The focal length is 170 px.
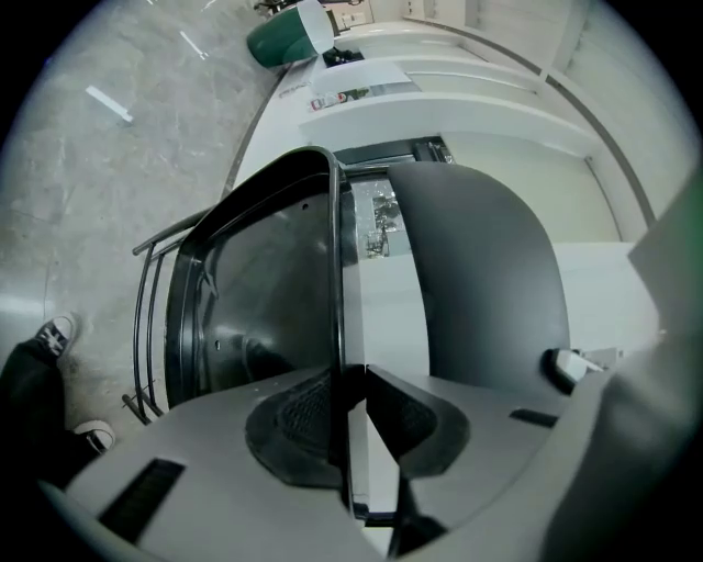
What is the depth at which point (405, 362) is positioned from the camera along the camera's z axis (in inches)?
15.77

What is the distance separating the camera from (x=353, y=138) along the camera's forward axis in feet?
2.48

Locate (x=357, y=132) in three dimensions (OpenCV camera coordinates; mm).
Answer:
(19, -805, 714)

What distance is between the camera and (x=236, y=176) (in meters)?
0.67

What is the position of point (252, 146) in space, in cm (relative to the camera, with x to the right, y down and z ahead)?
(-58.1, -77.3, 70.2)

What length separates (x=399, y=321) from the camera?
1.389 feet

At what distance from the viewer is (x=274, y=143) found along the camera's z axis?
0.65 meters

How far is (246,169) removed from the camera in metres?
0.66

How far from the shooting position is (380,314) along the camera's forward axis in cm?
43.8

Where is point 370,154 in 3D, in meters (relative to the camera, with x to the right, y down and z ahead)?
(0.103, -0.784, 0.870)

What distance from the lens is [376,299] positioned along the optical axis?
0.45 meters

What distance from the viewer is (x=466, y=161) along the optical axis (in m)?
0.62
